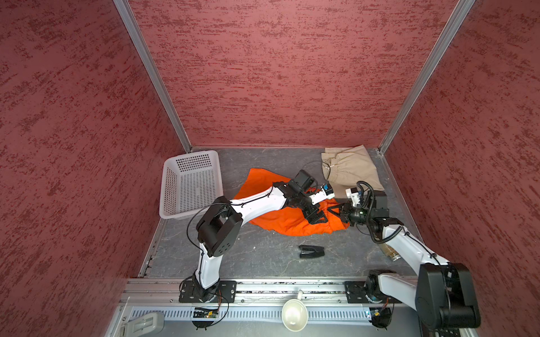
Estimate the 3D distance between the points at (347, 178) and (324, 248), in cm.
38.4
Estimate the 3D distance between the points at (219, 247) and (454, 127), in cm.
93.2
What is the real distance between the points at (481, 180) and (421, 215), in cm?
32.8
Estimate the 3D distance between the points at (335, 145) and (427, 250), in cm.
83.9
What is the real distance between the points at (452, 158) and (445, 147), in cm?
5.9
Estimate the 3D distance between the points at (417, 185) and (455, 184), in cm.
20.8
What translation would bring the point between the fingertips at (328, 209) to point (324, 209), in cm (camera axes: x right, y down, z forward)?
-1.4, 0.3, -0.3
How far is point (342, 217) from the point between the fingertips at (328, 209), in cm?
9.1
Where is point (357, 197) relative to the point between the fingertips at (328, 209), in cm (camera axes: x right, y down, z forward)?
11.1, -5.4, -3.2
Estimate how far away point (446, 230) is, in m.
0.806
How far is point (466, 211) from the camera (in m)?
0.726
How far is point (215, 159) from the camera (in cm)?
105.4
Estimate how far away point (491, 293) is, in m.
0.637
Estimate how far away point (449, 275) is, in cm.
45.6
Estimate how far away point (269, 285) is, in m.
0.778
